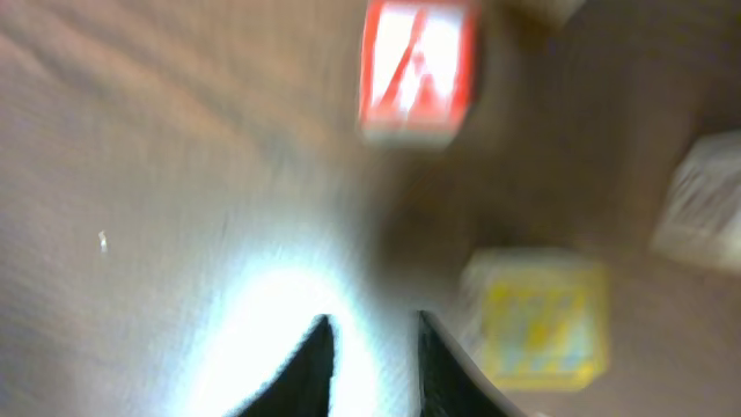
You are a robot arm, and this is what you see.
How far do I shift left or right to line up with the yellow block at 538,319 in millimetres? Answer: Looks like 47 mm right.
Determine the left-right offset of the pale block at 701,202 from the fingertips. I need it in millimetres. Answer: Estimate: 106 mm right.
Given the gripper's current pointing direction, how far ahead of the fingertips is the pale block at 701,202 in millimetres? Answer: 37 mm in the pointing direction.
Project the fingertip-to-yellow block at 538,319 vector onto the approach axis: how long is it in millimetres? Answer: Around 9 mm to go.
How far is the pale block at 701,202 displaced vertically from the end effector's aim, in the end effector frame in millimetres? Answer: Jog 23 mm up.
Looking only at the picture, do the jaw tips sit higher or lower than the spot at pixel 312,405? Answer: In the picture, the jaw tips appear higher than the spot at pixel 312,405.
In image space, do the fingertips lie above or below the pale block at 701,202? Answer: In the frame, the fingertips are below the pale block at 701,202.
